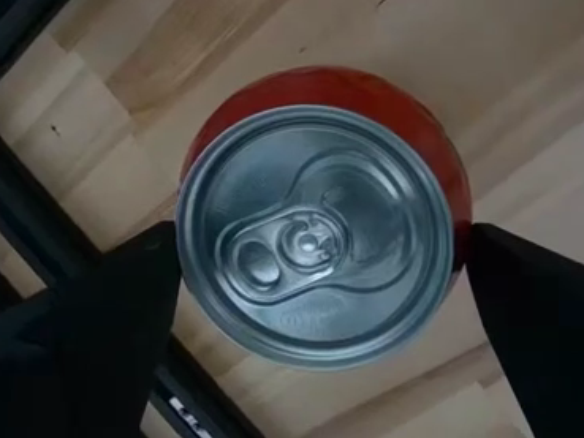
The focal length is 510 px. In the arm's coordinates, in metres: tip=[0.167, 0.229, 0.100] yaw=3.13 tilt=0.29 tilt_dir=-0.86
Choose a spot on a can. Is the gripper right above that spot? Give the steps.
Can: at (323, 196)
Going straight down, the gripper lands at: (331, 248)
Offset right in the picture ≈ 0.001 m
Offset up in the picture ≈ 0.014 m
Picture right, in the arm's axes = (cos(yaw), sin(yaw)) = (cos(3.13), sin(3.13)) = (-1.000, 0.012)
Picture up, in the arm's axes = (-sin(yaw), cos(yaw)) = (-0.012, -1.000)
Move = offset right * picture right + offset up * picture up = 0.001 * (-1.000, 0.012) + 0.014 * (-0.012, -1.000) = (-0.001, -0.014) m
New position = tip + move = (0.167, 0.229) + (-0.001, -0.014) = (0.166, 0.215) m
Distance to move = sqrt((-0.001)^2 + (-0.014)^2) = 0.014 m
Lined up (within 0.02 m)? 0.014 < 0.02, so yes
